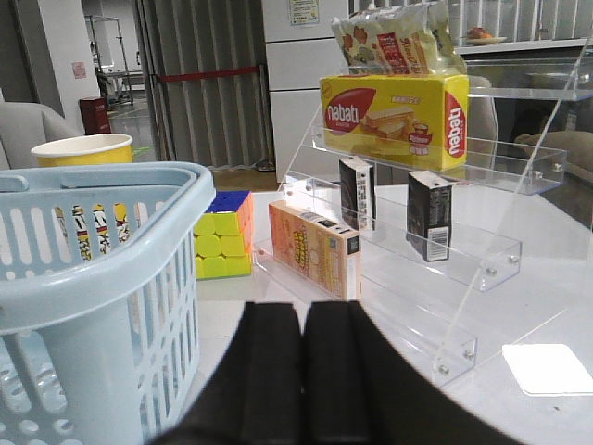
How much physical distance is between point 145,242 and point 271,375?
0.169 metres

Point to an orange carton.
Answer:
(314, 249)

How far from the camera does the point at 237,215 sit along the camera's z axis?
56.0 centimetres

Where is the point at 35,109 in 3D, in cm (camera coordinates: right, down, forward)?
(-83.8, -33.1, 149.8)

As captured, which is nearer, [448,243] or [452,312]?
[448,243]

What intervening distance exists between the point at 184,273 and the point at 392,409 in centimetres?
29.8

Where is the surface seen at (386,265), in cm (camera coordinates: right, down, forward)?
(12.1, 7.0, 59.2)

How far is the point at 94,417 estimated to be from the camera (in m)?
0.252

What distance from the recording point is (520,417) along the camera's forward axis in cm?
34.7

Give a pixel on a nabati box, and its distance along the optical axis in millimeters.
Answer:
(393,116), 487 millimeters

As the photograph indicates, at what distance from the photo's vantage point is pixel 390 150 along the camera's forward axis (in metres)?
0.505

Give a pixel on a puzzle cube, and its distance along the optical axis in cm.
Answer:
[222,235], 56.8 cm

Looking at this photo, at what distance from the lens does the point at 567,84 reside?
367mm

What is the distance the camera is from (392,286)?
53.9 centimetres

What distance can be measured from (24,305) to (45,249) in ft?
0.837

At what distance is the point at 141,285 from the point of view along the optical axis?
228mm

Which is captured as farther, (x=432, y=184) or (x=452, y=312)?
(x=452, y=312)

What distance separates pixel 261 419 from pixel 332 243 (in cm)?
41.7

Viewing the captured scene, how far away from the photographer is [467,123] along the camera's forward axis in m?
0.484

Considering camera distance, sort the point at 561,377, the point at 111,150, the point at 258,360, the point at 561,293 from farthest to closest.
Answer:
the point at 111,150
the point at 561,293
the point at 561,377
the point at 258,360
